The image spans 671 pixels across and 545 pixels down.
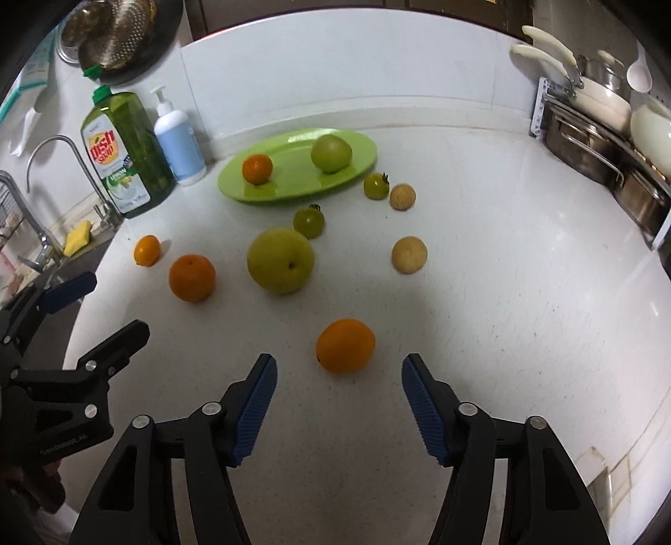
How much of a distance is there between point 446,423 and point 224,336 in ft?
0.55

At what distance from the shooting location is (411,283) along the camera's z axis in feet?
0.65

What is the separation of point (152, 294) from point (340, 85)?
0.43m

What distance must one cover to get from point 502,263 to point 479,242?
0.03 m

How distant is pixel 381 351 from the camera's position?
166 mm

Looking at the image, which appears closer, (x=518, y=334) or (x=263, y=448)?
(x=263, y=448)

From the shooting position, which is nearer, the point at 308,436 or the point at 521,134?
the point at 308,436

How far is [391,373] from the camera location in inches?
6.15

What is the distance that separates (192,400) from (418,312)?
6.98 inches

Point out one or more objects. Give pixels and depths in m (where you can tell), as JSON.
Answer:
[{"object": "tangerine", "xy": [257, 169], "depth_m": 0.285}, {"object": "big green pear", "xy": [280, 260], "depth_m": 0.173}, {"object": "green dish soap bottle", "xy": [126, 155]}, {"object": "green fruit", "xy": [331, 153], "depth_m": 0.273}, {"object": "white pump bottle", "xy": [179, 143], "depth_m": 0.299}, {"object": "green plate", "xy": [361, 145], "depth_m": 0.327}]

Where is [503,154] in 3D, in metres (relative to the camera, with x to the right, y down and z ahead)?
(0.287, -0.235, 0.342)

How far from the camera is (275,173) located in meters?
0.32

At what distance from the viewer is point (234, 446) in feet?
0.20

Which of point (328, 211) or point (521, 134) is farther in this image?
point (521, 134)

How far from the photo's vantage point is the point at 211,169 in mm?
390

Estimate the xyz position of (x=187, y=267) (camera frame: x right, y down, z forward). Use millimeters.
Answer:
(-124, -17, 185)

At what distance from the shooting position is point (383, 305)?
0.615ft

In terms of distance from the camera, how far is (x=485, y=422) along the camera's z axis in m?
0.07
